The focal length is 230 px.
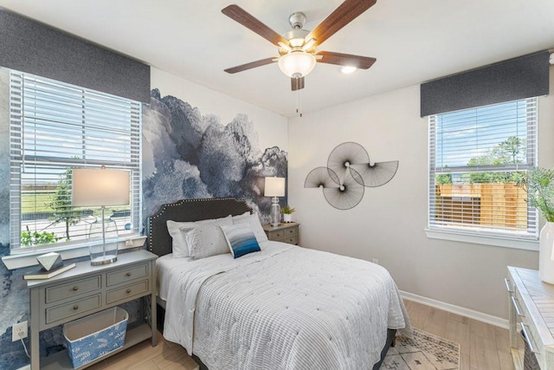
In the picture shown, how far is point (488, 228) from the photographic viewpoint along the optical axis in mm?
2514

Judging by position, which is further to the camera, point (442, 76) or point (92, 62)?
point (442, 76)

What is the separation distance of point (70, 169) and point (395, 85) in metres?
3.54

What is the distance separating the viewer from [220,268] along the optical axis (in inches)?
79.7

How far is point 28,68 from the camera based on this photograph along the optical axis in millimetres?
1796

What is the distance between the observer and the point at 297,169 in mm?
4109

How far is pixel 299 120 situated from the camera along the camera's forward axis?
13.4ft

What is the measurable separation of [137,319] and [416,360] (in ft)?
8.48

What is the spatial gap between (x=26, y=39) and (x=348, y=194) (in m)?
3.63

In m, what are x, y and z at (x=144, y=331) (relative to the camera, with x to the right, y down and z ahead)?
(-1.20, 1.33, 2.13)

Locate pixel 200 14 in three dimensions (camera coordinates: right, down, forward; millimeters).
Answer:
(-569, -1266, 1737)

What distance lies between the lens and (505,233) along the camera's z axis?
240 centimetres

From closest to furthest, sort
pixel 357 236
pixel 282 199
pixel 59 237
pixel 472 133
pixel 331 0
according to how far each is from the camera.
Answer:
1. pixel 331 0
2. pixel 59 237
3. pixel 472 133
4. pixel 357 236
5. pixel 282 199

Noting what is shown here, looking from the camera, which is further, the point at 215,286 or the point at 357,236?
the point at 357,236

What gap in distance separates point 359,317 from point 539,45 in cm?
282

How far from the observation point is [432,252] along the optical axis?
109 inches

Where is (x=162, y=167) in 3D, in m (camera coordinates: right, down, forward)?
(-1.27, -0.19, 2.60)

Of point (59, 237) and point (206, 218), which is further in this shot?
point (206, 218)

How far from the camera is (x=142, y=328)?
217 centimetres

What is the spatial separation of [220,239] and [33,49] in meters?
2.17

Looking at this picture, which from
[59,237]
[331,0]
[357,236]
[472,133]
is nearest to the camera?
[331,0]

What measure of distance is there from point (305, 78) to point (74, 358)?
10.6 ft

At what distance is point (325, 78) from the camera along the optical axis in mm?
2711
